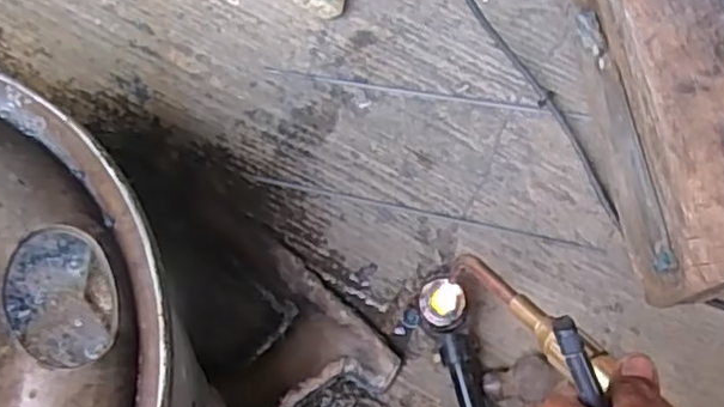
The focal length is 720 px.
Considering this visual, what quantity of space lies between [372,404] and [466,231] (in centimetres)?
15.6

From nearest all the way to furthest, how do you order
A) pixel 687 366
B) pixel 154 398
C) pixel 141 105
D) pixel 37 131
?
1. pixel 154 398
2. pixel 37 131
3. pixel 687 366
4. pixel 141 105

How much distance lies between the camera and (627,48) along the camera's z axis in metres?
0.47

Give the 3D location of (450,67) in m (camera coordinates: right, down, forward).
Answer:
(0.080, -0.121, 0.633)

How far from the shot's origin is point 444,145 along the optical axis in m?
0.62

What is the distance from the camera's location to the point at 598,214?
0.58 m

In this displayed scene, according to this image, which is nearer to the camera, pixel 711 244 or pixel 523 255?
pixel 711 244

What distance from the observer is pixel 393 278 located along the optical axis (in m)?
0.59

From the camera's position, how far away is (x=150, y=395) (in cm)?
39.8

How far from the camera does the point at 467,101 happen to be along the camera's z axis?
2.045 feet

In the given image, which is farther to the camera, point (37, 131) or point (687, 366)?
point (687, 366)

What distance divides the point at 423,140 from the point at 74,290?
0.32m

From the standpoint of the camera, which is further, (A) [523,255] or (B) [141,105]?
(B) [141,105]

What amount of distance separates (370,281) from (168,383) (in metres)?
0.22

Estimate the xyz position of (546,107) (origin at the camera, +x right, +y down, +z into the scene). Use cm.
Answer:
(16.0, -8.3, 60.6)

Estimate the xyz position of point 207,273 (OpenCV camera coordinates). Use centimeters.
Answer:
(-12.3, 5.7, 60.1)

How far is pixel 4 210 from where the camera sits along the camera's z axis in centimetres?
42.2

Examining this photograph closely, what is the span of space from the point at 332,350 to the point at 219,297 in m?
0.10

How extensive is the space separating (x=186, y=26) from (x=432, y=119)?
0.806 feet

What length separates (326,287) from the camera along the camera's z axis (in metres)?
0.58

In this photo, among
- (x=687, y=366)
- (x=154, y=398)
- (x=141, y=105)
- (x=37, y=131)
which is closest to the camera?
(x=154, y=398)

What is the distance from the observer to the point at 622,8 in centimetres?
47.0

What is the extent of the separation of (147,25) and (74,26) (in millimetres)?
68
